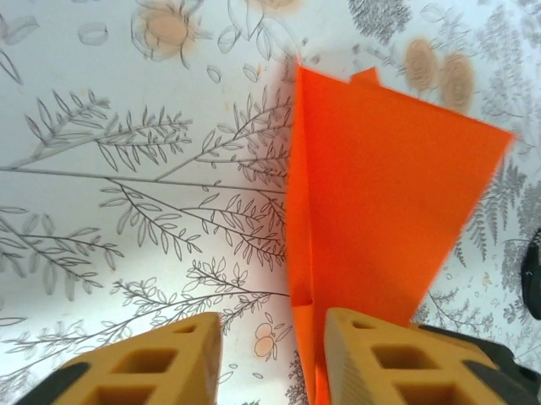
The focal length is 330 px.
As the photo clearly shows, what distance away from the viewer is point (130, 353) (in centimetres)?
7.2

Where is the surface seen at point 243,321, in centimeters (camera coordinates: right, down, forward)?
(-1.0, 5.2, 14.4)

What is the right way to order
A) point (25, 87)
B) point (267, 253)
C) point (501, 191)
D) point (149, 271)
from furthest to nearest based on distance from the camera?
point (501, 191) > point (267, 253) > point (149, 271) > point (25, 87)

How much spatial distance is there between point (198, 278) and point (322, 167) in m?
0.07

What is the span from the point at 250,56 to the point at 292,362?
0.14m

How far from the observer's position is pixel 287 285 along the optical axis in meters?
0.15

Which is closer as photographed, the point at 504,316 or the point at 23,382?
the point at 23,382

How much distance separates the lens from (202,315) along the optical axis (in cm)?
8.9

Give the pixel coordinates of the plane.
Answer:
(380, 194)

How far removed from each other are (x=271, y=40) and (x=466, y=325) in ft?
0.85

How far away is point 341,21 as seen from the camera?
15.2 cm

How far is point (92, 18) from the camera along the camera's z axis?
0.327 feet

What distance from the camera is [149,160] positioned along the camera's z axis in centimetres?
11.4

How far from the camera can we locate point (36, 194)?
0.10 metres

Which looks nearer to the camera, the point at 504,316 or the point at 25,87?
the point at 25,87

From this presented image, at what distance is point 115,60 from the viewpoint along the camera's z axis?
0.10 m

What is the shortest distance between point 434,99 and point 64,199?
200 millimetres

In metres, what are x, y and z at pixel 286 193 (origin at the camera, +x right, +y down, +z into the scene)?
(0.009, -0.004, 0.147)
